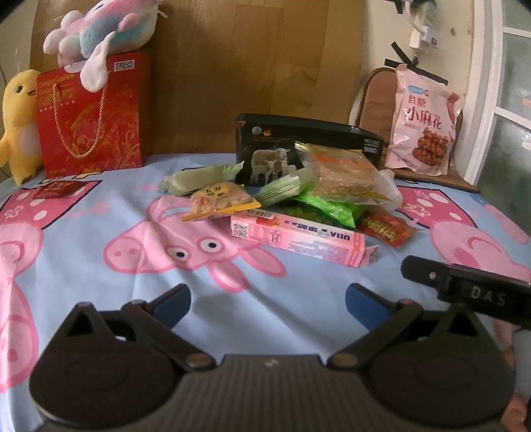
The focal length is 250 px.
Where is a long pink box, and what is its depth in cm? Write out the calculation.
Position in the image: (288, 233)
Edges: (231, 219), (372, 253)
Size in pixels = sqrt((372 - 231)**2 + (253 - 219)**2) = 145 px
Real size ~ 12.2 cm
Depth = focal length * real size / size in pixels = 250 * 12.2 / 145 = 21.0 cm
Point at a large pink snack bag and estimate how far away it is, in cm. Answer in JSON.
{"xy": [428, 108], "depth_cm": 38.9}
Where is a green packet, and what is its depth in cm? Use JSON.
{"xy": [185, 182], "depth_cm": 23.6}
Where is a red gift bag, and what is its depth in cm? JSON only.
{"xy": [89, 132], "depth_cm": 28.7}
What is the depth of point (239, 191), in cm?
22.1
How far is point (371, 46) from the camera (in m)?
0.39
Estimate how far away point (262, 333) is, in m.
0.14
